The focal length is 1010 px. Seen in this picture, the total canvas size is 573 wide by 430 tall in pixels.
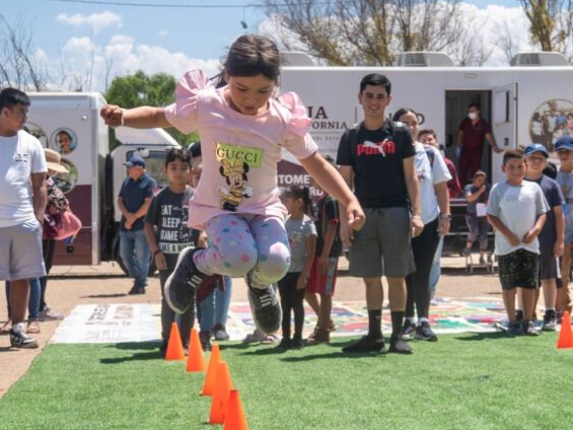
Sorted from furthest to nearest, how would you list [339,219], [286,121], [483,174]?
[483,174] → [339,219] → [286,121]

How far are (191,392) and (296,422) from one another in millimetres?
1308

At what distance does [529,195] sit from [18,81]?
26113 mm

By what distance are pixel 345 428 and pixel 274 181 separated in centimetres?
139

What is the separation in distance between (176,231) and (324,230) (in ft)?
4.48

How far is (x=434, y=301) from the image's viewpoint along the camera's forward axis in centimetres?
1355

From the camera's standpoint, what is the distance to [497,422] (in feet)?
17.6

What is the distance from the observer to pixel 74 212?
20.1 metres

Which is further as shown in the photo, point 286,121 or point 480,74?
point 480,74

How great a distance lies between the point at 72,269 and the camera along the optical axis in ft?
73.0

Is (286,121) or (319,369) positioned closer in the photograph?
(286,121)

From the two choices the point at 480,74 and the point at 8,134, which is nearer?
the point at 8,134

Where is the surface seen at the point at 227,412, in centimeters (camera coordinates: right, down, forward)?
(-27, 89, 451)

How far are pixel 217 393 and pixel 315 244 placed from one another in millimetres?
4076

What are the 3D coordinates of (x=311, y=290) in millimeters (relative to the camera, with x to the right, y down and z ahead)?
(246, 732, 9711)

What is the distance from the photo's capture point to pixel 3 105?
8986 millimetres

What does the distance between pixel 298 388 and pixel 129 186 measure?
8935 millimetres

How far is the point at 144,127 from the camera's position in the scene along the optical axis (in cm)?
527

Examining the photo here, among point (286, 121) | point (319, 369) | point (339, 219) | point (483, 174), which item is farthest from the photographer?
point (483, 174)

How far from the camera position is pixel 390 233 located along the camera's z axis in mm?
8667

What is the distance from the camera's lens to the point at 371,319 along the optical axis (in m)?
8.81

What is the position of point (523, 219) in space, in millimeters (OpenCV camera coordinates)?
(2383, 46, 10065)

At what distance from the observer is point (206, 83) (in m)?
5.46
